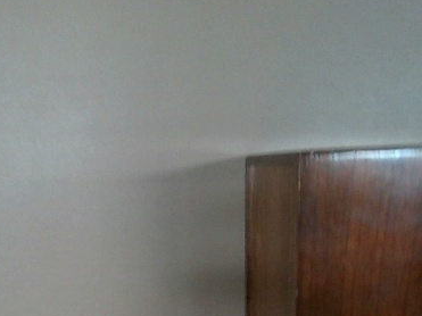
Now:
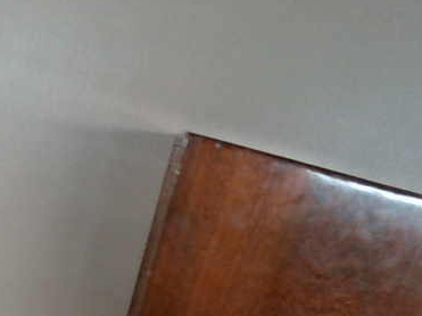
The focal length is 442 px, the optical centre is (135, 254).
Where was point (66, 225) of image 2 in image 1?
[163, 270]
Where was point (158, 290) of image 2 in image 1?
[310, 305]
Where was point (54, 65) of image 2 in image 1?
[114, 127]
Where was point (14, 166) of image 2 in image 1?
[100, 230]
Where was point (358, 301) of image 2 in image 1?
out of view
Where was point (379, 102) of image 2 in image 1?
out of view
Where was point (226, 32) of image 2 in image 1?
[267, 48]
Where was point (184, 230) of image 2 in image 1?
[320, 241]
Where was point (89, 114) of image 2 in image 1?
[158, 161]
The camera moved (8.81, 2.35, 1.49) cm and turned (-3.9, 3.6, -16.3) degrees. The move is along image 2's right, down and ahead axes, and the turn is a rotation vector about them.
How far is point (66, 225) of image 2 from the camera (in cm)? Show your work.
Same point in image 1: (163, 270)
Lens distortion: small
Corrected for the turn = (163, 270) rotated by (3.9, -3.6, 16.3) degrees = (134, 244)
Disparity in x = 134 - 66 = 68 px
Pixels from centre = 134 - 135 = -1 px
Depth = (focal length * move right - pixels from centre * move ahead) / disparity = (442 * 8.81 - (-1) * 1.49) / 68 = (3894.02 - (-1.49)) / 68 = 3895.51 / 68 = 57.3 cm
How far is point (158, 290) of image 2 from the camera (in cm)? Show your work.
Same point in image 1: (310, 305)
Lens distortion: small
Corrected for the turn = (310, 305) rotated by (3.9, -3.6, 16.3) degrees = (261, 316)
Disparity in x = 261 - 158 = 103 px
Pixels from centre = 261 - 135 = 126 px
Depth = (focal length * move right - pixels from centre * move ahead) / disparity = (442 * 8.81 - 126 * 1.49) / 103 = (3894.02 - 187.74) / 103 = 3706.28 / 103 = 36.0 cm
